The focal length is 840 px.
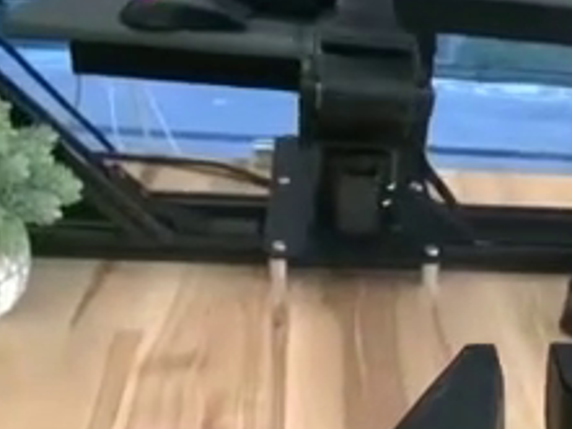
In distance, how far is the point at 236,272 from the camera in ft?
1.942

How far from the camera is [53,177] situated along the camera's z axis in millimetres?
523

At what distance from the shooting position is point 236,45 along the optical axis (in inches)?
34.11

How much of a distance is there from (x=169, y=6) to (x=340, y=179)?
37.7 cm

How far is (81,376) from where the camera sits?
0.492m

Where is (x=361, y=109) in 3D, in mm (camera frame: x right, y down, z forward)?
(50, -67, 540)

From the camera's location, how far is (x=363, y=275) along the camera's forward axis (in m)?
0.594

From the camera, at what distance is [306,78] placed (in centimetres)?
54.8

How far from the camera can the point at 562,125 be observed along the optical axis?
3.021 metres

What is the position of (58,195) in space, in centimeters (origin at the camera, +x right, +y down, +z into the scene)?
(-12.6, -1.1, 51.7)

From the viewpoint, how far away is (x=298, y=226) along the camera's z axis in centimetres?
60.3

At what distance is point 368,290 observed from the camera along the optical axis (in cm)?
57.3

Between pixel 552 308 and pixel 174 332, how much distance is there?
0.816 ft

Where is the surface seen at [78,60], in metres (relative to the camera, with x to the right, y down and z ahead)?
(-0.200, -0.154, 0.900)
